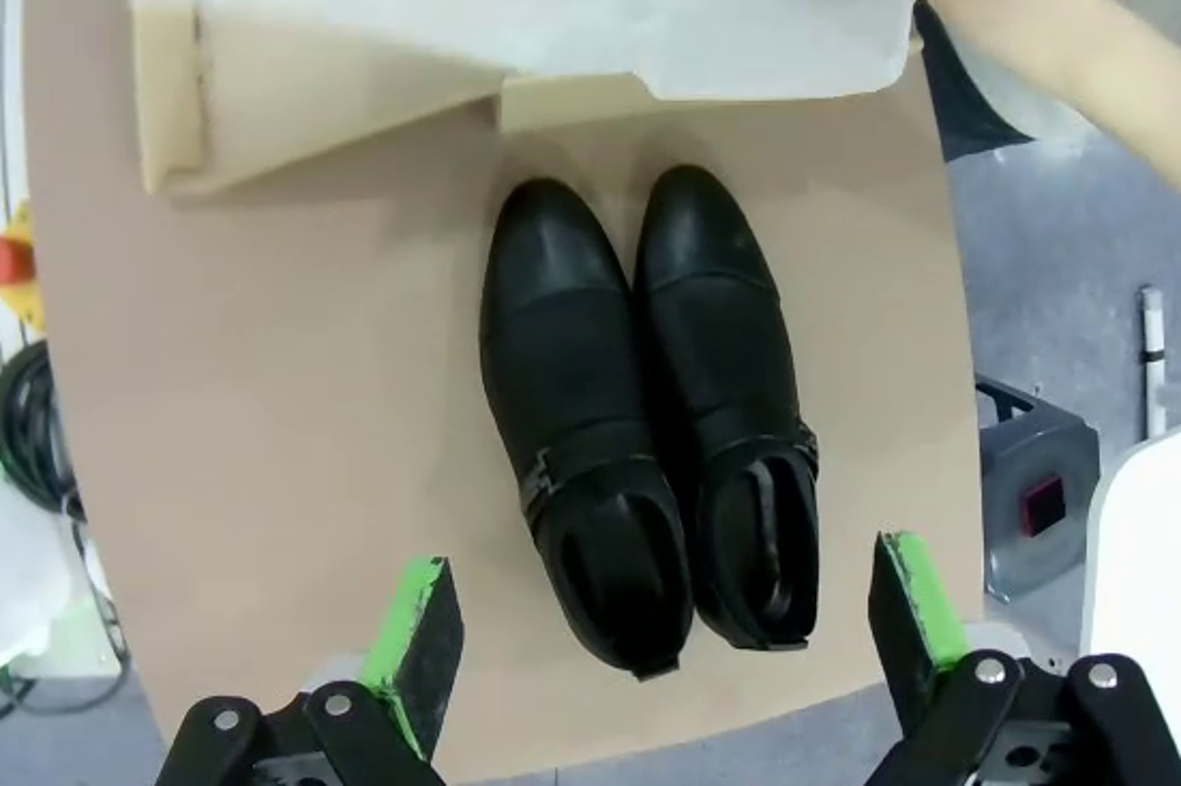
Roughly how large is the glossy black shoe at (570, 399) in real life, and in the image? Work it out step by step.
Real size ≈ 25.5 cm
Endpoints: (522, 185), (632, 672)
Size in pixels = √((632 − 522)² + (672 − 185)²) = 499 px
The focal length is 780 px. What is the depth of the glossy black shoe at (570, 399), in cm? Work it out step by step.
Distance from the camera = focal length × real size ÷ size in pixels = 780 × 25.5 ÷ 499 = 39.9 cm
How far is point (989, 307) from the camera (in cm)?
139.0
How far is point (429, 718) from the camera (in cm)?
11.8
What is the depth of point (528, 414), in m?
0.378
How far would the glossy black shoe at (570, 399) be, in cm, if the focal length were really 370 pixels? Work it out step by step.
Distance from the camera = focal length × real size ÷ size in pixels = 370 × 25.5 ÷ 499 = 18.9 cm
